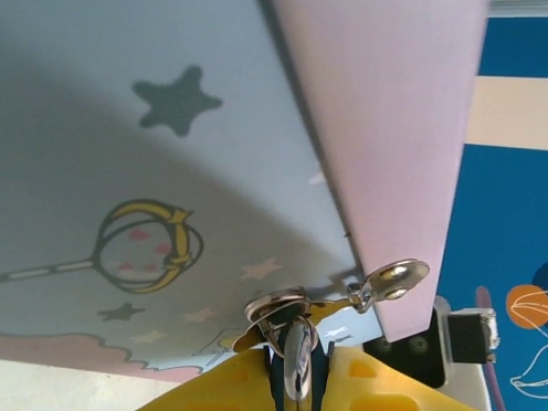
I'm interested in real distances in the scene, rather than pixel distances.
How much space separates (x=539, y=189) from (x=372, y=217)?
66.5 centimetres

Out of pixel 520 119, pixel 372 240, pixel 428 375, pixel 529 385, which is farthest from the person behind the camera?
pixel 520 119

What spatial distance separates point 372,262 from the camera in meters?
0.07

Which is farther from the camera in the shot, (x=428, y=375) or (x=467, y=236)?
(x=467, y=236)

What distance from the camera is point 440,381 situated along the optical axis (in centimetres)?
20.0

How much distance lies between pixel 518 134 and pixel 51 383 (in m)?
0.67

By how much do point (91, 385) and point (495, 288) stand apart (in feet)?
1.92

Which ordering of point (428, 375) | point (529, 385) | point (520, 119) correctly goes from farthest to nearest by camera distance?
point (520, 119)
point (529, 385)
point (428, 375)

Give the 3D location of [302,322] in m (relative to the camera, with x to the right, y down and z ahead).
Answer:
(0.005, 0.020, 0.075)

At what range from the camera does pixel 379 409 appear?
2.76 inches

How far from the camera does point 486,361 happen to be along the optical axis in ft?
0.65

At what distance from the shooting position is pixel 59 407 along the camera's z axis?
0.17m

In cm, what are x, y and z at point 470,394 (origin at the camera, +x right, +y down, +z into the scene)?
(9.3, 9.0, 19.9)

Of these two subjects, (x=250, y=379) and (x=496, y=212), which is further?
(x=496, y=212)

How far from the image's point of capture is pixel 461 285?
626 mm

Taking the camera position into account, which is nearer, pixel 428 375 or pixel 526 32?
pixel 428 375

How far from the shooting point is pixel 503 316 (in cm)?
60.0

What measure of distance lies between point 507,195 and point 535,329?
19.5 cm

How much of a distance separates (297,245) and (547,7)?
0.77m

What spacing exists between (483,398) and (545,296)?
0.48 m

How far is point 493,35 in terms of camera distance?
67.0cm

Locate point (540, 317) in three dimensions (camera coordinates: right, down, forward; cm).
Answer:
(37.3, 15.7, 58.4)

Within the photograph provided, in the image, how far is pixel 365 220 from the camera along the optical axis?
0.06 metres
